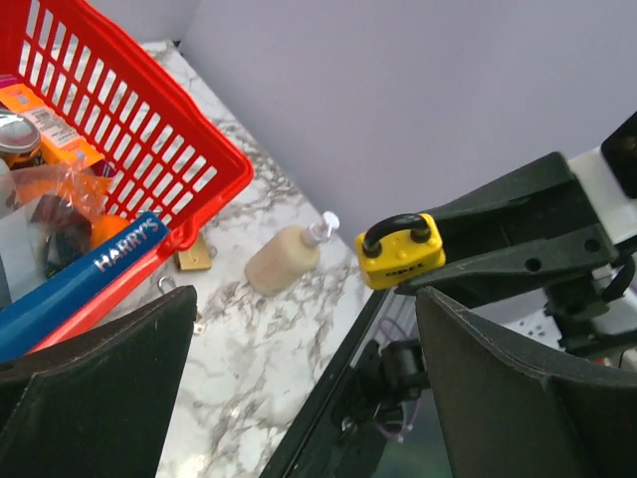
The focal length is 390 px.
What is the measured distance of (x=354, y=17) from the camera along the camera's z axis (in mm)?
713

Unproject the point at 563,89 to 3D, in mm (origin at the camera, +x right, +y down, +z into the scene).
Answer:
(394, -251, 626)

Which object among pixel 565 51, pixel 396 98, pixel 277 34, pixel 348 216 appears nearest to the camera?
pixel 565 51

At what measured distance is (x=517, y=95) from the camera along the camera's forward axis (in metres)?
0.657

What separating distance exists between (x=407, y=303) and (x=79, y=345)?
870 millimetres

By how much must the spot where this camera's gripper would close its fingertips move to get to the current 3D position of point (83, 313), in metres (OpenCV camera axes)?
(-0.149, 0.026, 0.102)

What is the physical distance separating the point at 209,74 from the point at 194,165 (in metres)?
0.323

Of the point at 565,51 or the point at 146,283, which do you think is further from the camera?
the point at 565,51

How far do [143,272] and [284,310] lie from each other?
15.55 inches

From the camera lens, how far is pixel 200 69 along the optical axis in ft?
2.971

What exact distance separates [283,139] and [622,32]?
624 millimetres

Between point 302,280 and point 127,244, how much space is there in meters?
0.417

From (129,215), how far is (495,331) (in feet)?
1.640

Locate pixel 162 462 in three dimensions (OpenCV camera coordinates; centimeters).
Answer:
(-18.2, 25.0, 44.2)

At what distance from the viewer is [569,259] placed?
0.219 metres

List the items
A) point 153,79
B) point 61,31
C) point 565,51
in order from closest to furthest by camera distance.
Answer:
point 153,79 < point 61,31 < point 565,51

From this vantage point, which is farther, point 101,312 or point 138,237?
point 138,237

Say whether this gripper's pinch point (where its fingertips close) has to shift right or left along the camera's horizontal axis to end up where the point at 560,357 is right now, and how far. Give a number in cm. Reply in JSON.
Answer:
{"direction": "right", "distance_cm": 5.5}

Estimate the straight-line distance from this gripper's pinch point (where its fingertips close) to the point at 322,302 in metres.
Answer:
0.599

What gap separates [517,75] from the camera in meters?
0.645

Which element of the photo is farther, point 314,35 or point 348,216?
point 348,216

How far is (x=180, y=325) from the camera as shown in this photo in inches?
5.24

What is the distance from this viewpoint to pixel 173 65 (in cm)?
81.4

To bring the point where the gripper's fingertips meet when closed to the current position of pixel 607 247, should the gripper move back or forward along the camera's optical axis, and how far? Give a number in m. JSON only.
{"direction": "forward", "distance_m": 0.067}

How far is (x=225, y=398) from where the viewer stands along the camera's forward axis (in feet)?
1.725

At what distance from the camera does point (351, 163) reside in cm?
84.2

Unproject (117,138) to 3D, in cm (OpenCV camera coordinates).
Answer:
(-23.3, -12.0, 44.2)
